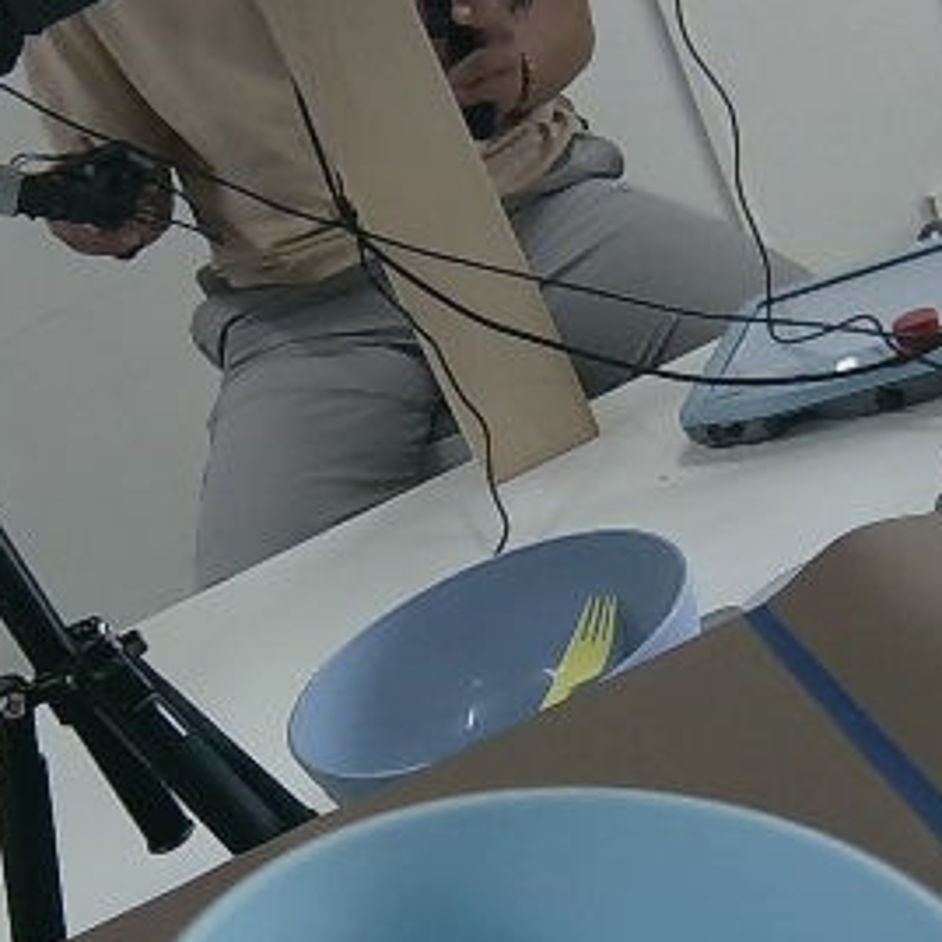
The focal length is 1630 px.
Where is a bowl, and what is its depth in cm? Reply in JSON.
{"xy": [446, 667], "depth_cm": 80.2}
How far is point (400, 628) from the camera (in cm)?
80.6
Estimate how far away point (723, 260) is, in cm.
142.8
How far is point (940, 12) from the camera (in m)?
2.458
